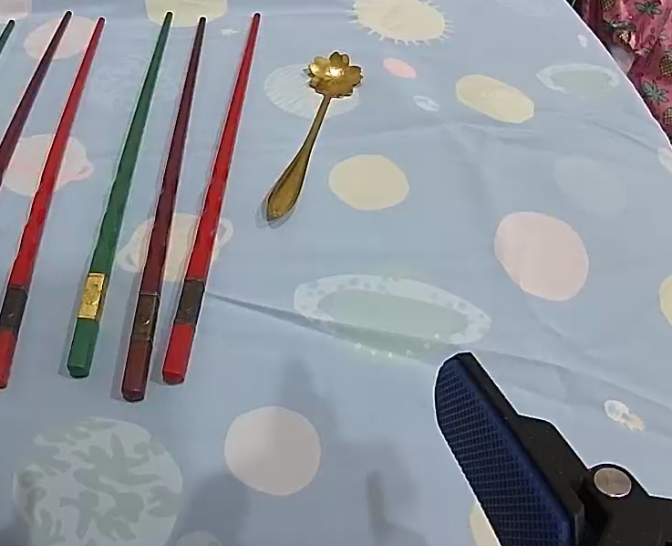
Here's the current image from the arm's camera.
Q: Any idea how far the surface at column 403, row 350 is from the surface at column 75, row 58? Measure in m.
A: around 0.237 meters
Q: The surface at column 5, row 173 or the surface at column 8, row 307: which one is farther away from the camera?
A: the surface at column 5, row 173
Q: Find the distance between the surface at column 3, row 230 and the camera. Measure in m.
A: around 0.204 meters
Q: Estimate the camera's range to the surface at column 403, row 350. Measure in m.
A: around 0.203 meters
